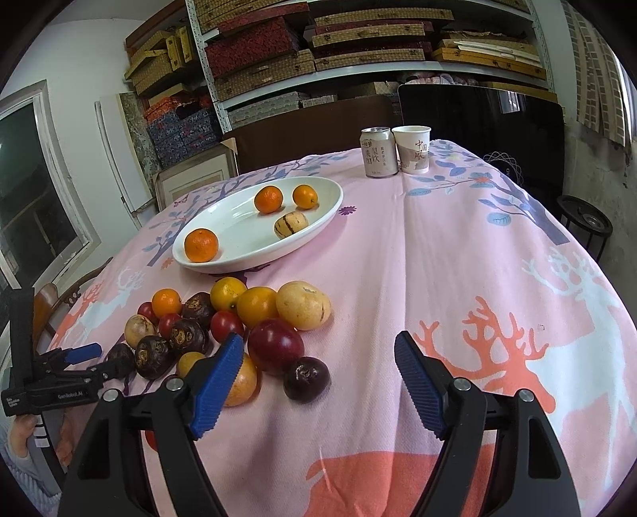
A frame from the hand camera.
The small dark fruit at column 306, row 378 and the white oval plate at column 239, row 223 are 307 mm apart.
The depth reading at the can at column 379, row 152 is 389 mm.
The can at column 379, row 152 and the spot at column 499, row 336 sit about 360 mm from each other.
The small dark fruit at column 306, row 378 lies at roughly 141 mm from the camera.
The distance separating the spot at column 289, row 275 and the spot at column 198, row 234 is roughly 136 mm.
